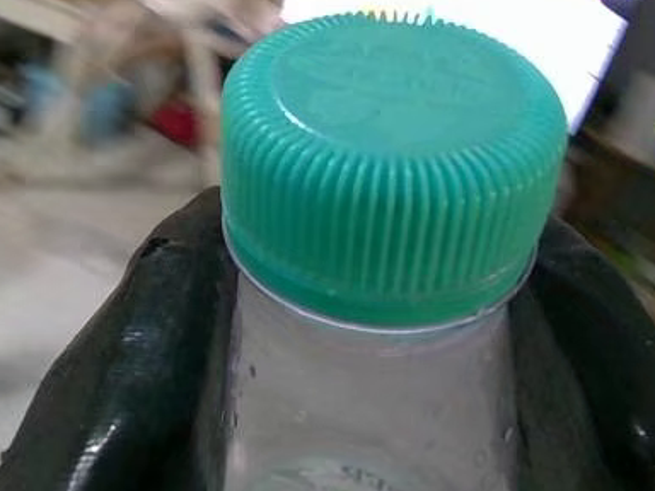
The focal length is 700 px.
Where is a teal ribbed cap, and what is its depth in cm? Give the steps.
Pixel: (394, 145)
Opposite edges: (222, 171), (558, 171)
Apparent span = 558 − 222 = 336 px
Actual span ≈ 3.2 cm
Depth = focal length × actual span ÷ apparent span = 700 × 3.2 ÷ 336 = 6.7 cm
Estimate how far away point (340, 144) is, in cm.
6.1
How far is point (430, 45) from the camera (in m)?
0.075
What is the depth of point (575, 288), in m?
0.066
